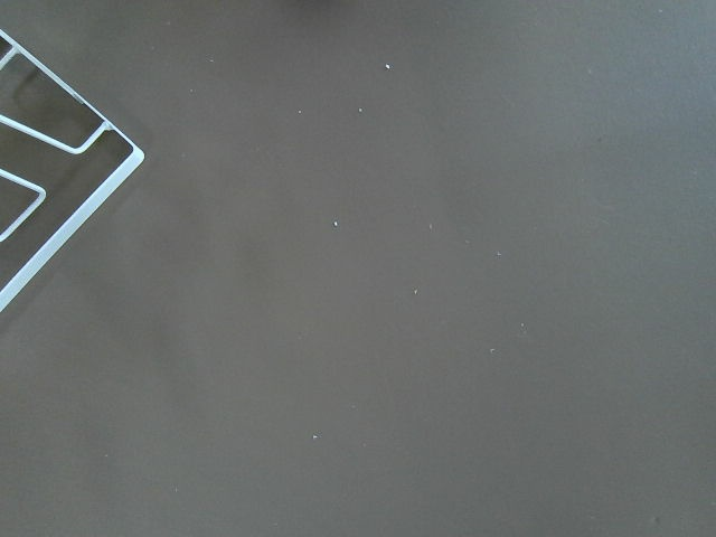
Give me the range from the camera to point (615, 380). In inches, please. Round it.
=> 13 in
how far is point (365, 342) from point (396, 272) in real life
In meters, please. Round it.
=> 0.05 m
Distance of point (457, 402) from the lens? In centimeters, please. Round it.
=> 32 cm
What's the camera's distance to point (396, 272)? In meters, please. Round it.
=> 0.33 m
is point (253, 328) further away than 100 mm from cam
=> yep
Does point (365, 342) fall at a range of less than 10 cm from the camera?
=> nope
